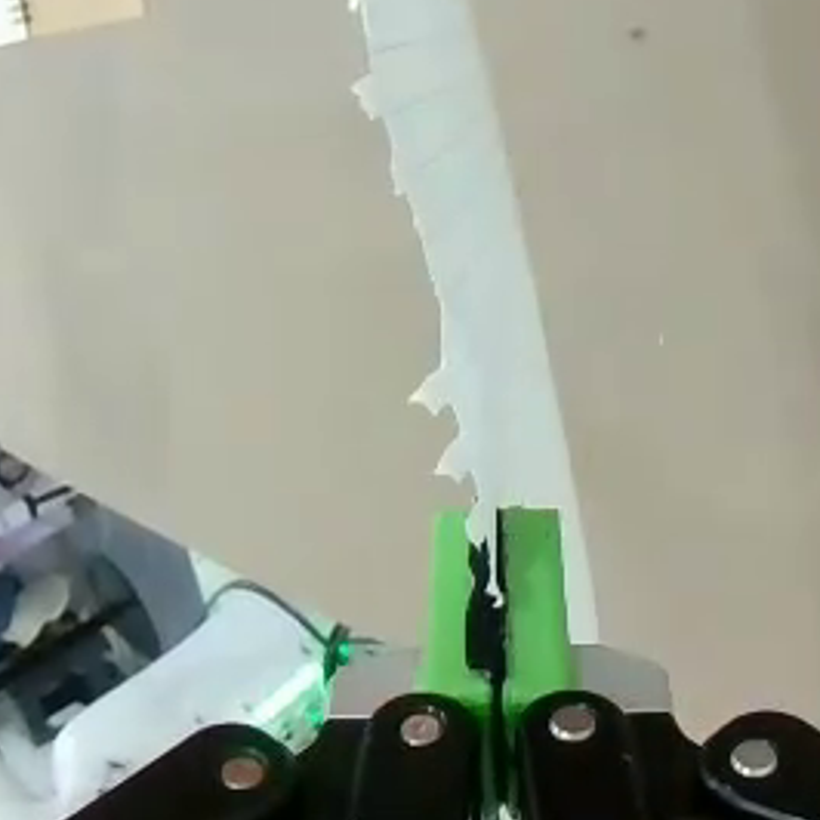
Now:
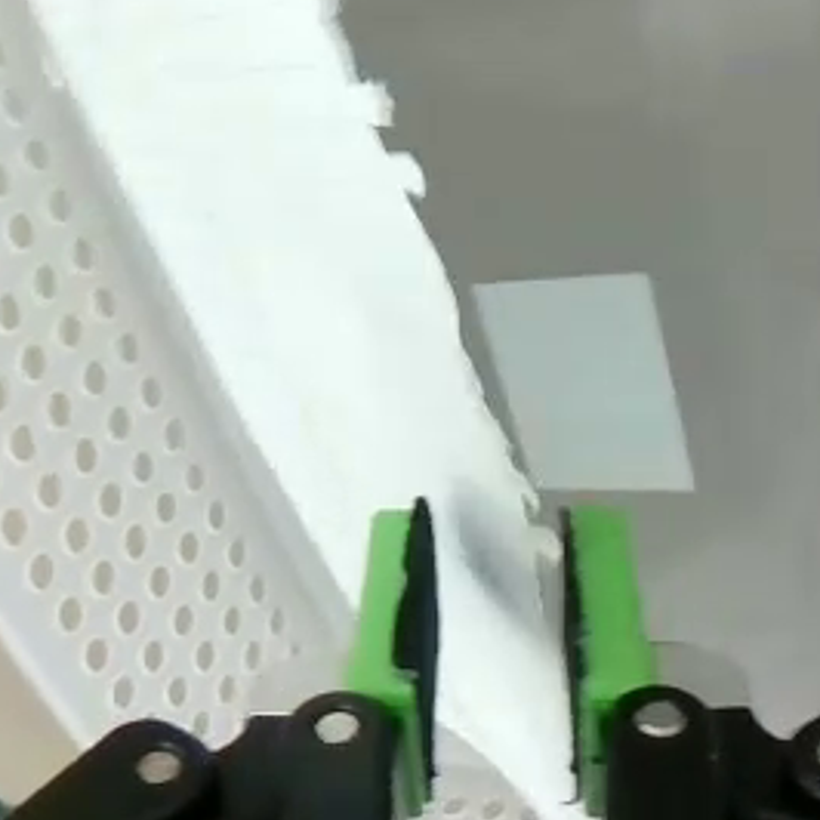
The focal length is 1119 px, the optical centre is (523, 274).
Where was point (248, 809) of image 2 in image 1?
on the gripper
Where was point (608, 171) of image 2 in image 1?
out of view
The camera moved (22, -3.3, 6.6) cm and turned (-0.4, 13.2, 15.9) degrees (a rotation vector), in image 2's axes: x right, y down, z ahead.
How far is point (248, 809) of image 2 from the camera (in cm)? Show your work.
In image 1: it moves with the camera, so can't triangulate
Depth by eye: about 9.2 cm
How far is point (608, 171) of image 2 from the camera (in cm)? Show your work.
In image 1: out of view, so can't triangulate
Depth by eye: about 19.1 cm
